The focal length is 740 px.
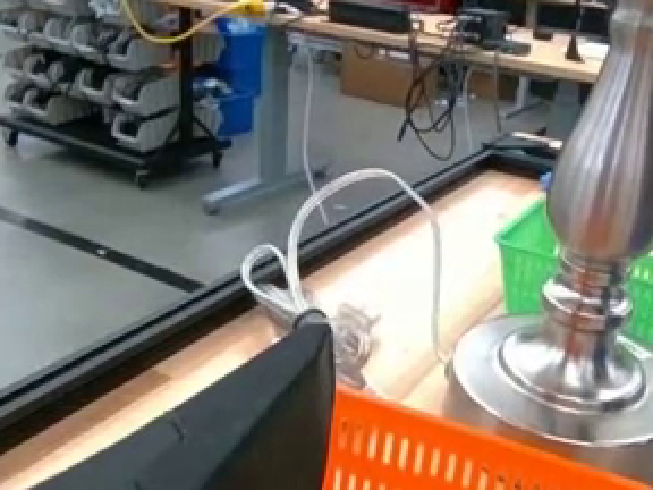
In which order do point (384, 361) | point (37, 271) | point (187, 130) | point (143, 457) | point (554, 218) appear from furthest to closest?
1. point (187, 130)
2. point (37, 271)
3. point (384, 361)
4. point (554, 218)
5. point (143, 457)

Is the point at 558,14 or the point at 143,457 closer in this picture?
the point at 143,457

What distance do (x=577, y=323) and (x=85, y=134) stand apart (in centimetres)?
285.5

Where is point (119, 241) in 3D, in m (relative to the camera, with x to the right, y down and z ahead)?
(-0.611, -0.011, 2.328)

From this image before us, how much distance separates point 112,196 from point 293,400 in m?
2.666

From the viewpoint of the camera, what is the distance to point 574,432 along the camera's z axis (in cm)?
32.6

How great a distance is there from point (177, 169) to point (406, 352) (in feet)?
8.450

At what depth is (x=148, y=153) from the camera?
9.323 feet

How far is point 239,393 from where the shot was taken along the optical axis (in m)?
0.082

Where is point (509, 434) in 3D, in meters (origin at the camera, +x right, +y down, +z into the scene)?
(0.086, 0.089, 0.336)

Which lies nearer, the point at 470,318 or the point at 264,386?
the point at 264,386

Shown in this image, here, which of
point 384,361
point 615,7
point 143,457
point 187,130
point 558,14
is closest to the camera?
point 143,457

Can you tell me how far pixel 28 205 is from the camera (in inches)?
100.20

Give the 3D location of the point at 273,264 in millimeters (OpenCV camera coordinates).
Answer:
(-33, 13, 498)

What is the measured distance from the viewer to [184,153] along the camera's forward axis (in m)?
2.937

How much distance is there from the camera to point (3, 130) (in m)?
3.190

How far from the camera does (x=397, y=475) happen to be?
30.5 centimetres

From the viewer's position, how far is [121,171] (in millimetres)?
2887

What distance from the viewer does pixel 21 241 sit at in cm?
230.5

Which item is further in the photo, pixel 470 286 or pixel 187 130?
pixel 187 130

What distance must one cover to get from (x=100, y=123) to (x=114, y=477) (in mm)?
3109

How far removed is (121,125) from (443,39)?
133.2 centimetres

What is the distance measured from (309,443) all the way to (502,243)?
388mm
